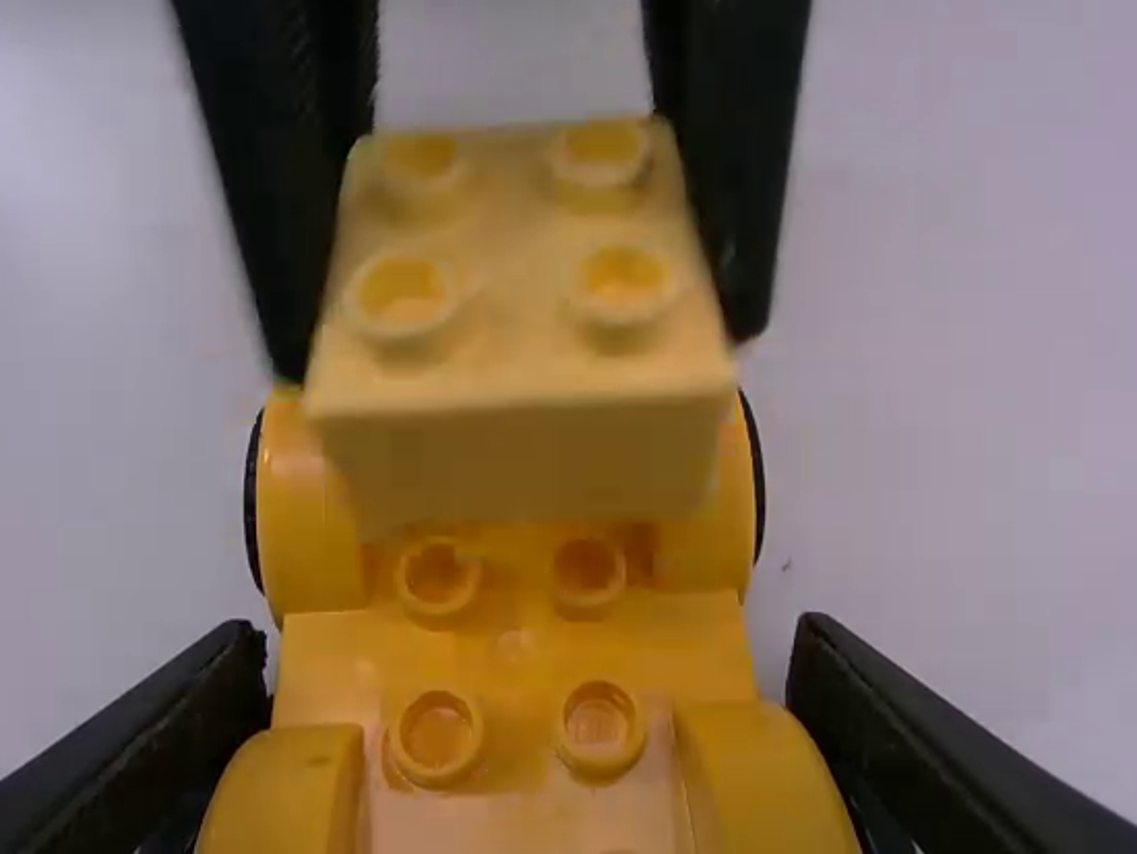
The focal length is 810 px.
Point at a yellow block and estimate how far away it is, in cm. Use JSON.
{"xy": [524, 358], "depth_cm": 6.5}
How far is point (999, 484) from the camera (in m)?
0.122
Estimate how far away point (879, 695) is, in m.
0.072
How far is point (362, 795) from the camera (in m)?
0.077
